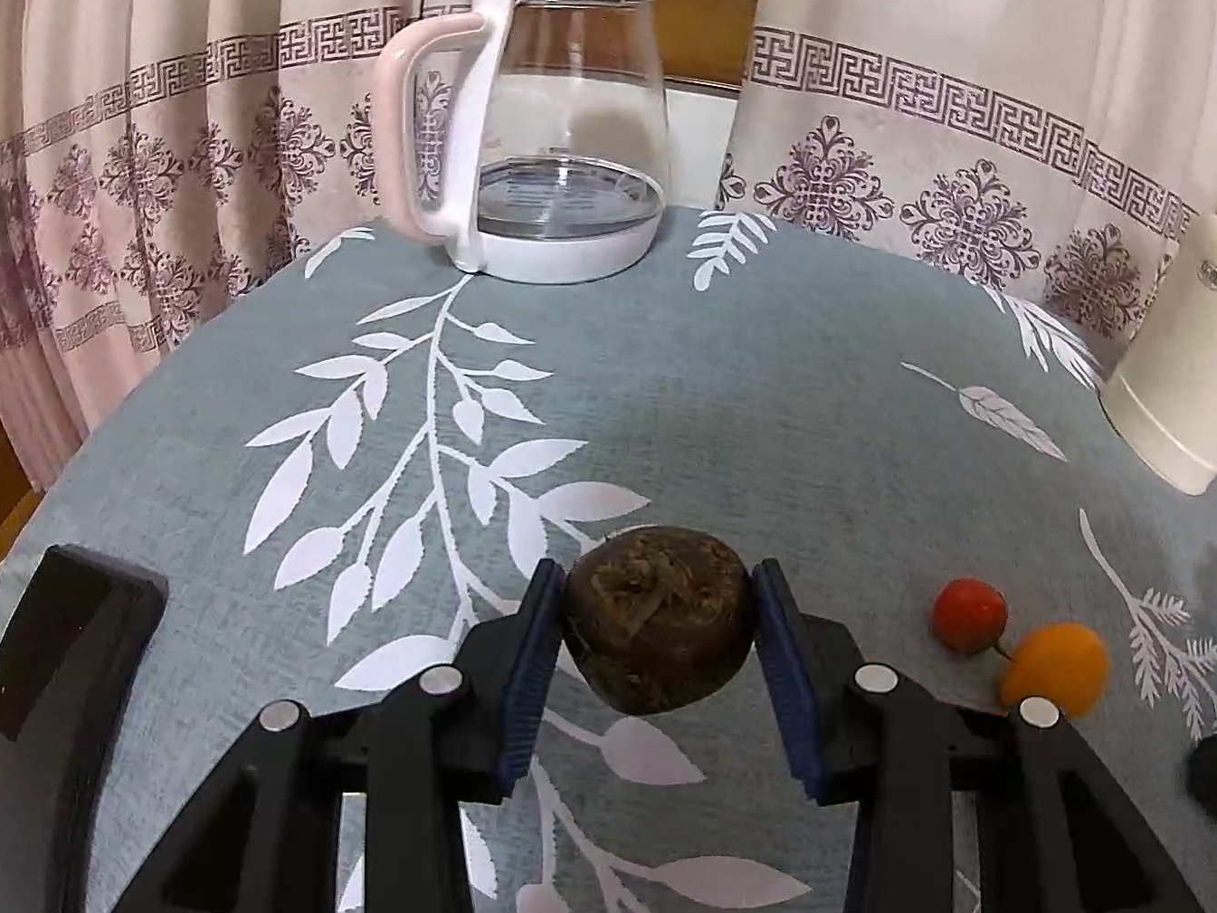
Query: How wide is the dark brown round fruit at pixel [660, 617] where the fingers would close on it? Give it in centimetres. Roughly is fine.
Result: I'd say 4 cm.
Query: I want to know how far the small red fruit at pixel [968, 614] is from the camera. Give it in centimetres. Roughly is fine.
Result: The camera is 16 cm from the small red fruit at pixel [968, 614].
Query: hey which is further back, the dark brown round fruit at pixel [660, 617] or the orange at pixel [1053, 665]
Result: That would be the orange.
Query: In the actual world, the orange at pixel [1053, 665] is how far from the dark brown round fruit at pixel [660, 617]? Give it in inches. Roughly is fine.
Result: It's about 5 in.
